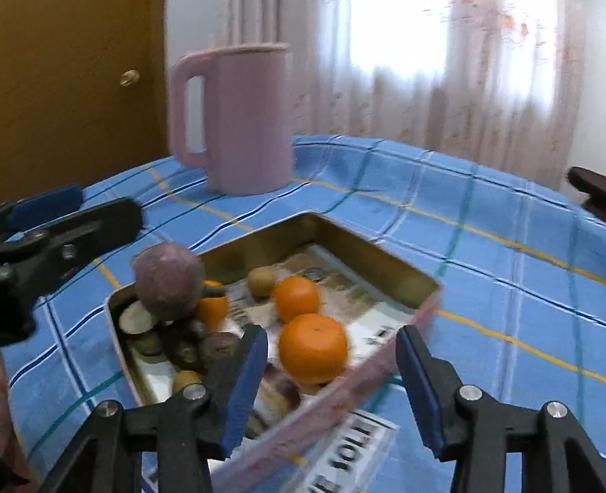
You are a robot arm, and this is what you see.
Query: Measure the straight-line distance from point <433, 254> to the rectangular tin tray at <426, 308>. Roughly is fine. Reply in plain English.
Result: Approximately 14 centimetres.
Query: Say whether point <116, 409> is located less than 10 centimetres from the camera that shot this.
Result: Yes
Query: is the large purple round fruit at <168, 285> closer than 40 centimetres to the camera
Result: Yes
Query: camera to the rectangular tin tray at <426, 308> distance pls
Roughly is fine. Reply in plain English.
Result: It's about 18 centimetres away.
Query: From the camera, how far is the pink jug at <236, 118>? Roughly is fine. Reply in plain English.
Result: Somewhere near 38 centimetres.
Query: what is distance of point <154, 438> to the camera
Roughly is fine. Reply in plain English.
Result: The depth is 6 centimetres.
